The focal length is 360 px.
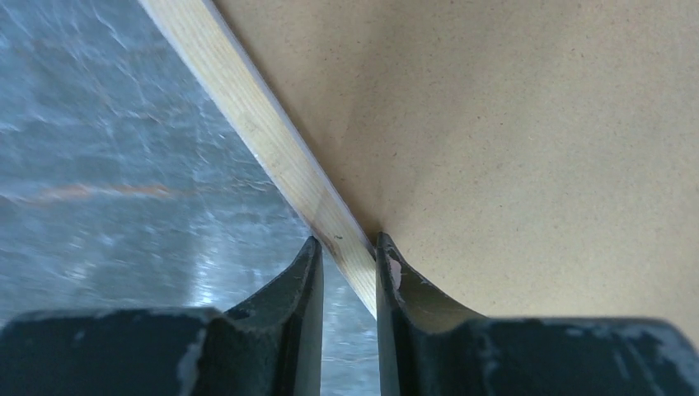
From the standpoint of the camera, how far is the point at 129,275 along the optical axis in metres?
0.169

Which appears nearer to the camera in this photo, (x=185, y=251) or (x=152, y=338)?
(x=152, y=338)

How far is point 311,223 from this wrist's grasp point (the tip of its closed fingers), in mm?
19

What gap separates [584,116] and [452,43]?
58 mm

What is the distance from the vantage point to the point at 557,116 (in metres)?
0.131

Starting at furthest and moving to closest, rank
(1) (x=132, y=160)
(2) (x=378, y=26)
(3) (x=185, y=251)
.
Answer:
1. (3) (x=185, y=251)
2. (1) (x=132, y=160)
3. (2) (x=378, y=26)

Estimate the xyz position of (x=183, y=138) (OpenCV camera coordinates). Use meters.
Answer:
(-0.067, -0.024, 0.137)

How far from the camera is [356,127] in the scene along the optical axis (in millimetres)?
132

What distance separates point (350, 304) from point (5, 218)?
0.516 feet

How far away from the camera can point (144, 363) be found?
31 millimetres

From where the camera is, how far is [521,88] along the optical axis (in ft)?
0.414

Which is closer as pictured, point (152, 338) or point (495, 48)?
point (152, 338)

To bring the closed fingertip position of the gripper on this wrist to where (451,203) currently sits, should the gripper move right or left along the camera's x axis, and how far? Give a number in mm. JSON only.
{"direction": "right", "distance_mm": 42}

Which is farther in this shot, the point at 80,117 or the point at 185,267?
the point at 185,267

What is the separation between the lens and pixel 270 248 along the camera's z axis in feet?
0.540

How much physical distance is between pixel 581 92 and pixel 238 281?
16.6 centimetres

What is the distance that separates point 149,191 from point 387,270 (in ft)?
0.354

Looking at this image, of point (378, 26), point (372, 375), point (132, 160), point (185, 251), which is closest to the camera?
point (378, 26)

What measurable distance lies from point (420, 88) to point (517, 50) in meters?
0.034

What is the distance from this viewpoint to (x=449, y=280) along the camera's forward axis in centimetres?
17.1

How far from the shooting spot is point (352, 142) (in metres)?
0.135

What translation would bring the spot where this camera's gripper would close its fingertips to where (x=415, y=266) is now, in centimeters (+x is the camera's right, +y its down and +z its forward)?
(3.0, 1.3, 1.7)

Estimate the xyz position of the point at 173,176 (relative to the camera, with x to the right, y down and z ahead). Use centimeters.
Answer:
(-7.4, -0.9, 14.5)

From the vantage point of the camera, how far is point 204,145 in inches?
5.47

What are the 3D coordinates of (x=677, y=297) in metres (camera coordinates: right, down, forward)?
(0.160, 0.049, 0.175)

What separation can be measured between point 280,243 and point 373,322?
7.0cm

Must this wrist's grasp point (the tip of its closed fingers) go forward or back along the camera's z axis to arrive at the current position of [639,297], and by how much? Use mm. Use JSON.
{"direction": "forward", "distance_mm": 25}
